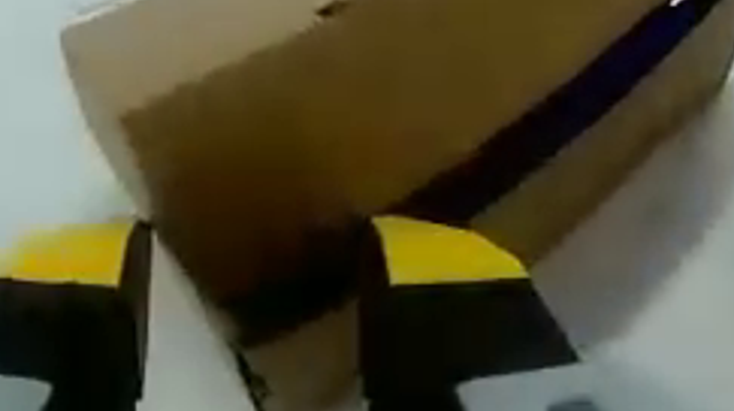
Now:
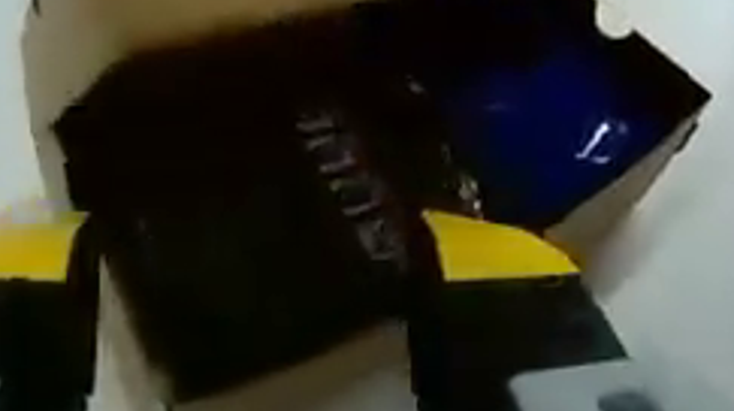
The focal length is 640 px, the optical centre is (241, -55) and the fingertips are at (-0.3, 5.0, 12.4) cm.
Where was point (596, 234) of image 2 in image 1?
[687, 104]
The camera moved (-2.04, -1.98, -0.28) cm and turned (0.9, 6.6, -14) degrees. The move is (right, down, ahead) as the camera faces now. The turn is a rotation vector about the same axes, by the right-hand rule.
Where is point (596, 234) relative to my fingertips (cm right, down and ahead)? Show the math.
Same point in image 1: (687, 104)
Lens distortion: too large to triangulate
Depth ≈ 26.9 cm
Right of the camera ≈ 18.4 cm
Down from the camera ≈ 15.0 cm
From the fingertips = (right, down, depth) - fingertips = (18.4, 15.0, 26.9) - (-0.3, 5.0, 12.4) = (18.7, 10.0, 14.5) cm
Between the fingers? no
